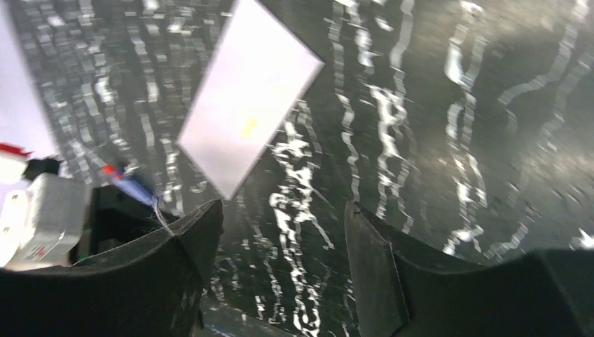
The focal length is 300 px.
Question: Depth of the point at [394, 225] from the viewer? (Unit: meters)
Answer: 0.294 m

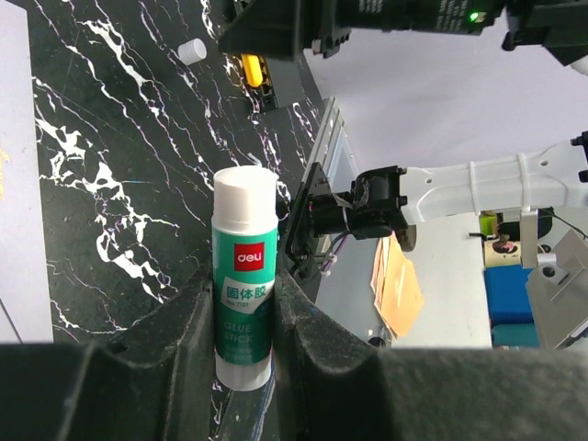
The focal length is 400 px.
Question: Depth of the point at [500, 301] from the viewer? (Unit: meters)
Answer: 2.632 m

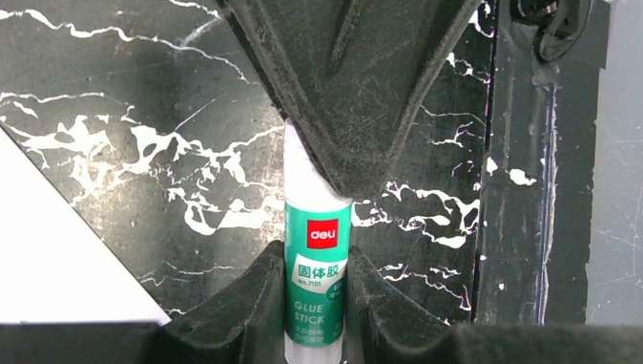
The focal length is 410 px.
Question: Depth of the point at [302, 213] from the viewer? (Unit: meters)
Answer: 0.110 m

